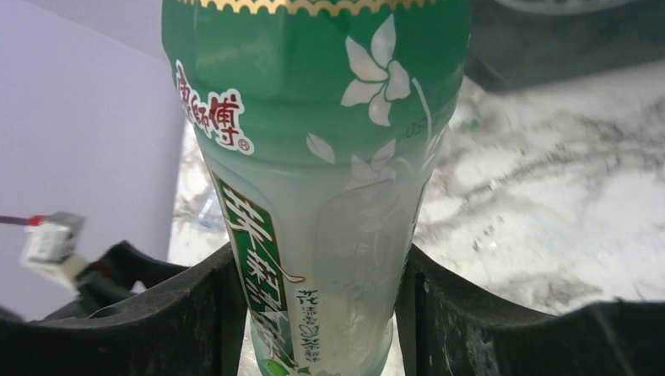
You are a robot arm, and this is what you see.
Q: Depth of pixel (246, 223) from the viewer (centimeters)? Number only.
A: 8.6
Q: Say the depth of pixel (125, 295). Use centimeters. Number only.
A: 35.7
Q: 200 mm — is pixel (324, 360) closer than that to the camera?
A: Yes.
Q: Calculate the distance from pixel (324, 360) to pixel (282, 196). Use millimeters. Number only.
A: 73
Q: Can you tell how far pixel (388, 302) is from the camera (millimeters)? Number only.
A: 112
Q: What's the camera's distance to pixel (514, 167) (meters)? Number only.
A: 0.363
